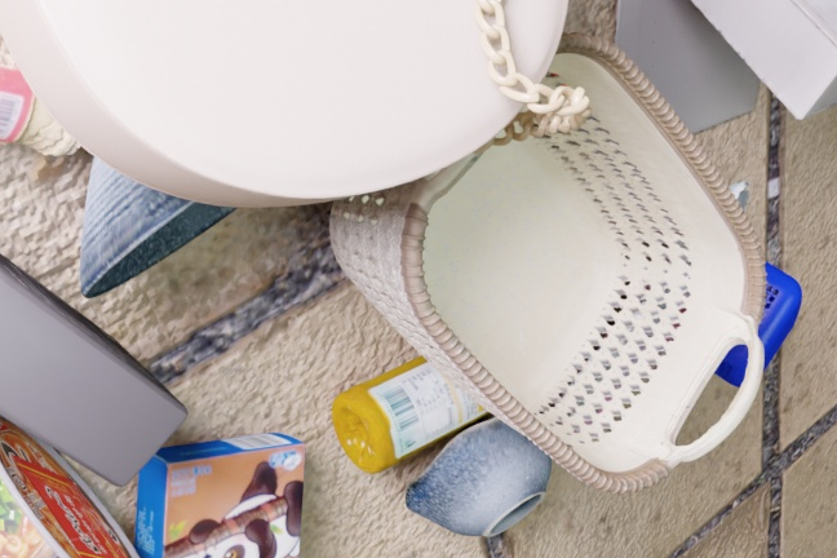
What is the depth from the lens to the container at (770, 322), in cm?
92.0
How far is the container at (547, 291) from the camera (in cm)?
65.2
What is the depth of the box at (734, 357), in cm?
83.3
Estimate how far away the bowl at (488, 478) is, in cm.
78.0
